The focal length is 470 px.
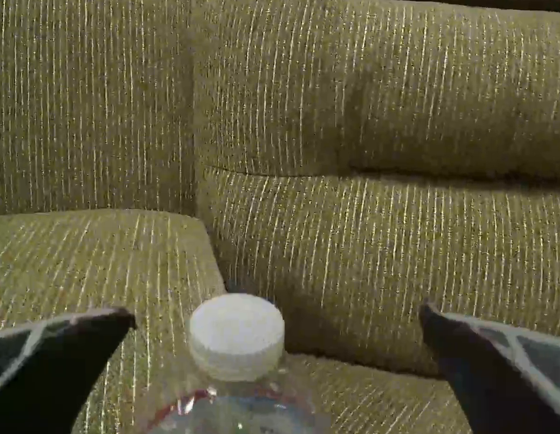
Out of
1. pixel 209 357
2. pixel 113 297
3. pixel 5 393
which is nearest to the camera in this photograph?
pixel 5 393

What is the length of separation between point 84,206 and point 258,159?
232mm

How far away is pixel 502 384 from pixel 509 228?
1.398 feet

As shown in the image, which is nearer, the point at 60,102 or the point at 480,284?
the point at 480,284

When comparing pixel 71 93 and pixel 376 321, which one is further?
pixel 71 93

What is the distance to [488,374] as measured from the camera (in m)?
0.09

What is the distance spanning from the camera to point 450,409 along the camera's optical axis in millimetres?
436

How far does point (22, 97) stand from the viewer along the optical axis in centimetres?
52.8

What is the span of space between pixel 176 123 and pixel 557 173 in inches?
17.46

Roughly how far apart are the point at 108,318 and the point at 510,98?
457mm

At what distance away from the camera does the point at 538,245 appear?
0.46 metres

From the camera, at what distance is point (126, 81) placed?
55.8cm

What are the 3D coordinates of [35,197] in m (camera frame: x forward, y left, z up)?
(0.545, 0.297, 0.022)

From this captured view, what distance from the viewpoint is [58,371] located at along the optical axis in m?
0.08

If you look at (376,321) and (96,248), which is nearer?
(96,248)

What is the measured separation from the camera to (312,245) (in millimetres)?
494

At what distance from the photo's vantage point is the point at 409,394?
0.46 meters

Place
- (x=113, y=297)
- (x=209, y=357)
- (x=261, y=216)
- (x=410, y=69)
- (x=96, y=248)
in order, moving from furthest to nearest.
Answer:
(x=261, y=216), (x=410, y=69), (x=96, y=248), (x=113, y=297), (x=209, y=357)

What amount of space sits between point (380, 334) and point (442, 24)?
328mm

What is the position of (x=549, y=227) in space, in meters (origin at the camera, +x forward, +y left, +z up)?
(0.459, -0.274, -0.012)

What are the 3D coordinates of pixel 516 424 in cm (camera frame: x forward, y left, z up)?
(8.2, -4.3, -3.8)

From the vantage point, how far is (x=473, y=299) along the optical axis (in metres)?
0.46

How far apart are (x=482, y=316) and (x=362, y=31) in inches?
12.28
